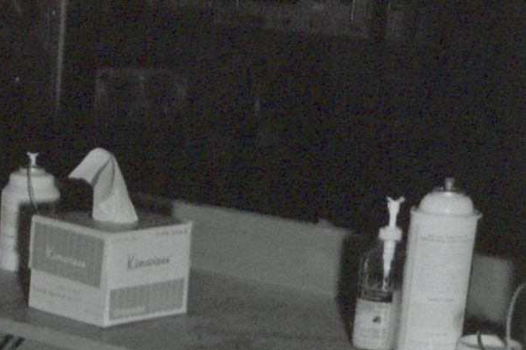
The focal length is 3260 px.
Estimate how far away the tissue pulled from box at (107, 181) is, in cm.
334.2
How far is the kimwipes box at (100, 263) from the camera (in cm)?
332.7
